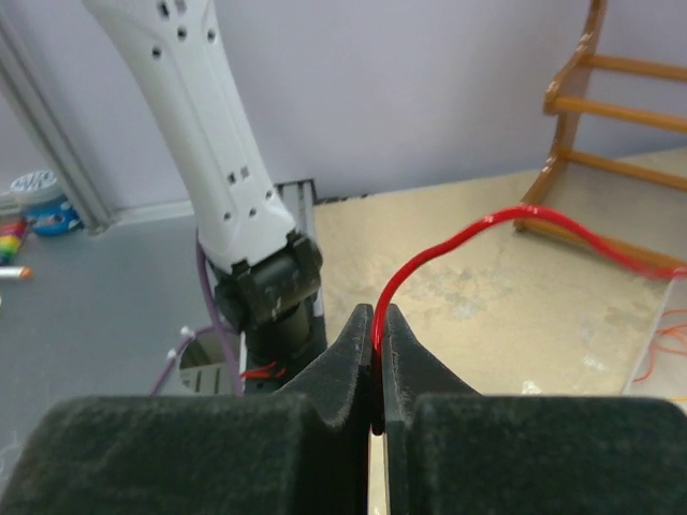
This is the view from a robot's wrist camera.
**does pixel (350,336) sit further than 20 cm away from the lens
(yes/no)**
No

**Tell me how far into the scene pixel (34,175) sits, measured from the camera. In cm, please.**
The depth is 65.7 cm.

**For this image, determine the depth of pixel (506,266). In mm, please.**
That's 532 mm.

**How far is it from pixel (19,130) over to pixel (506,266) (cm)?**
That's roughly 65.0 cm.

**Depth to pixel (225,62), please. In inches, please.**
Around 12.0 in.

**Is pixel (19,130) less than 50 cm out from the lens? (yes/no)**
No

